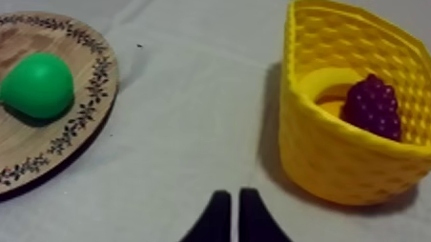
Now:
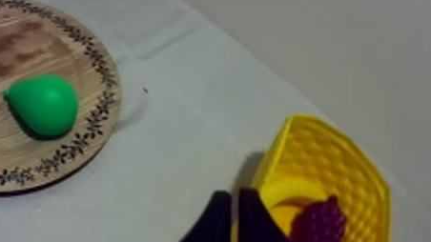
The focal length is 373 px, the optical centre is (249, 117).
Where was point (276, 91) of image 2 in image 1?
[272, 7]
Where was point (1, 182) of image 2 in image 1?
[15, 178]
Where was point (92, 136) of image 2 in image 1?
[97, 101]
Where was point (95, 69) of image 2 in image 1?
[82, 44]
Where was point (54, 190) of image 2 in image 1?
[75, 167]
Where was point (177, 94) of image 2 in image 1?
[173, 38]
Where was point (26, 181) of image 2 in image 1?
[40, 167]
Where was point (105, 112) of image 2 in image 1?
[104, 76]
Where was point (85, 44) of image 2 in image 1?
[64, 28]
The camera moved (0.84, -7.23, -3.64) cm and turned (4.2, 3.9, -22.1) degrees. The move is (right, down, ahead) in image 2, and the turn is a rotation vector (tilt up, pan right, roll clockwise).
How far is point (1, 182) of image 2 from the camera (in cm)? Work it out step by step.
In image 1: (15, 178)
Lens distortion: too large to triangulate
Depth by eye ≈ 28.4 cm
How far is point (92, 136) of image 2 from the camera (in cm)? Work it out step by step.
In image 1: (97, 101)
Lens distortion: too large to triangulate
Depth by eye ≈ 37.3 cm
